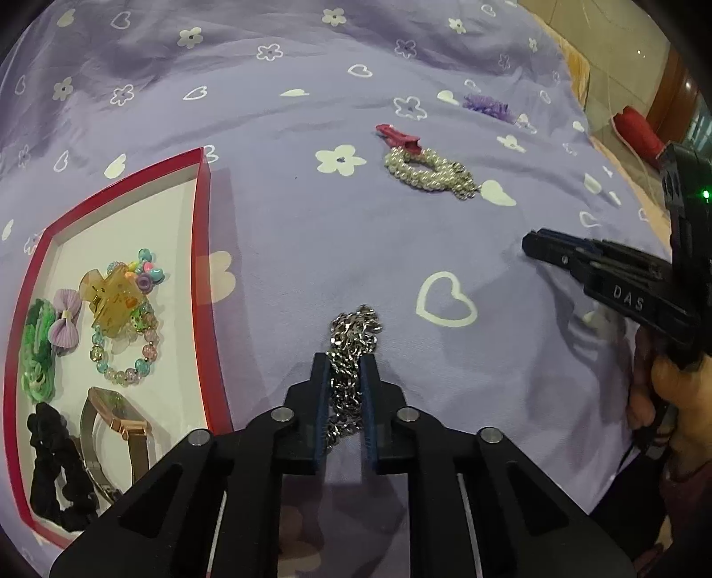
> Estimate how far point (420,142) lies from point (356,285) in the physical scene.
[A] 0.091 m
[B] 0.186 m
B
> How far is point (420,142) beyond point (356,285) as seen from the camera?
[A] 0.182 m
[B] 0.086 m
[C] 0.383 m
B
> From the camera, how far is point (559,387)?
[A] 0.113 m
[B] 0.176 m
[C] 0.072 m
A
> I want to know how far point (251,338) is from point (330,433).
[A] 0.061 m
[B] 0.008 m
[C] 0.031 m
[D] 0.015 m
A
